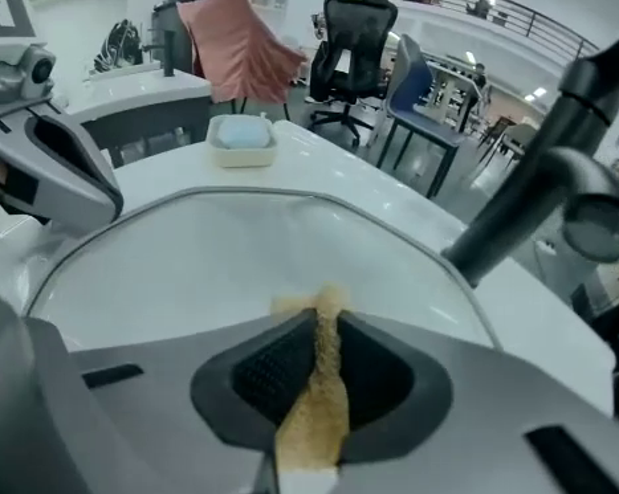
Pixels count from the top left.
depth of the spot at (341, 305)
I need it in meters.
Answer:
Roughly 0.113 meters.
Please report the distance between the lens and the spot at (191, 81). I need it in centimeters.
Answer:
It's 41.9 centimeters away.
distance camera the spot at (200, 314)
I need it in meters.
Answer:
The depth is 0.121 meters.
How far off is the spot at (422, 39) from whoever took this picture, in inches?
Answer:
105.0 inches, roughly.
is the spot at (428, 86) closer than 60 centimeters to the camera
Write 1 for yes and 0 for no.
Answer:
0
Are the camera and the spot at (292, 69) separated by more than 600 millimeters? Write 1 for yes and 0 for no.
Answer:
1
